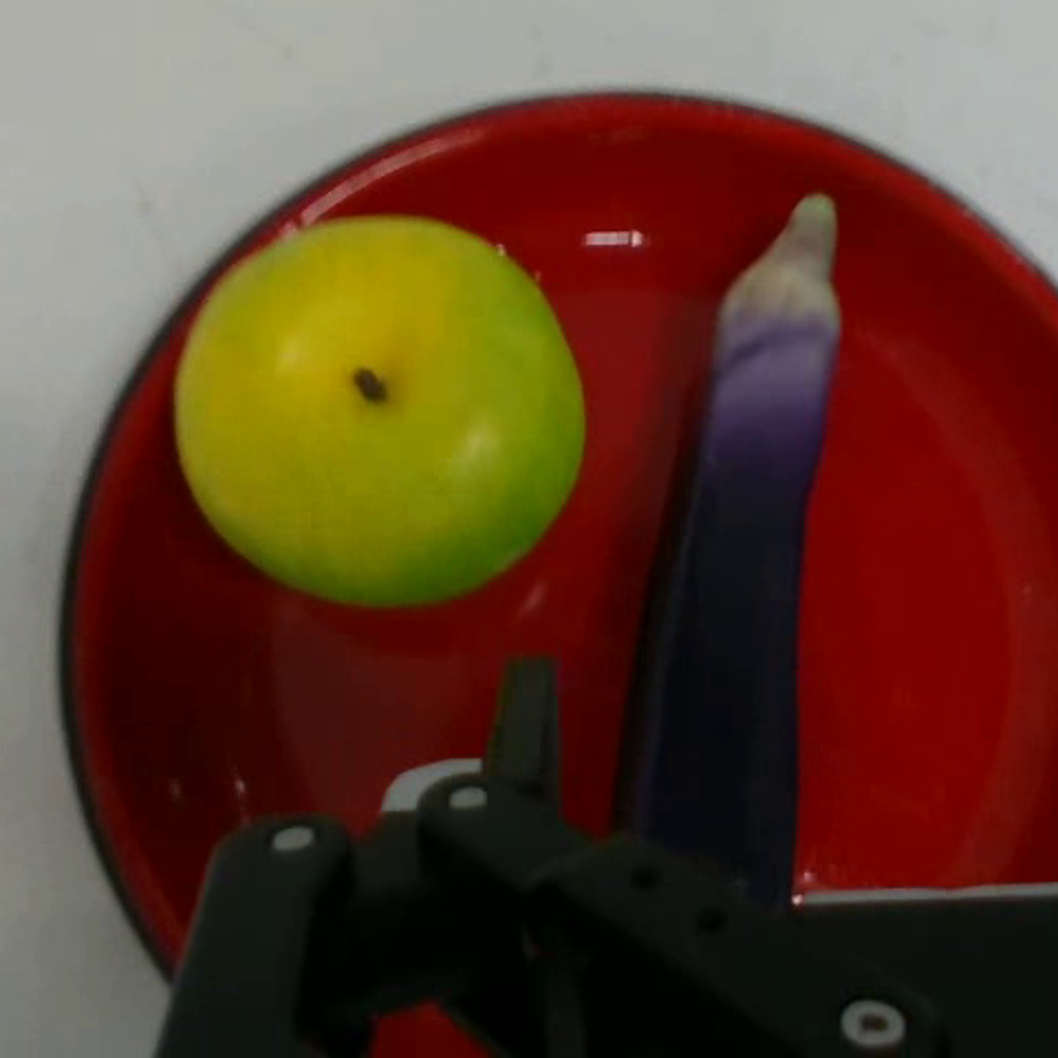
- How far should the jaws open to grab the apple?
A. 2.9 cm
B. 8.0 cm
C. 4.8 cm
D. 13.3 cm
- B.
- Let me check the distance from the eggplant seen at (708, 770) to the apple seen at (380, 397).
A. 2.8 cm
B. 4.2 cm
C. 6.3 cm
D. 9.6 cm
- D.
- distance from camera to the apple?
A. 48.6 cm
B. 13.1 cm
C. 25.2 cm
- C.
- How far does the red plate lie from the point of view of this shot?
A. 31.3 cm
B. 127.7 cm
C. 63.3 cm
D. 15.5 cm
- A.
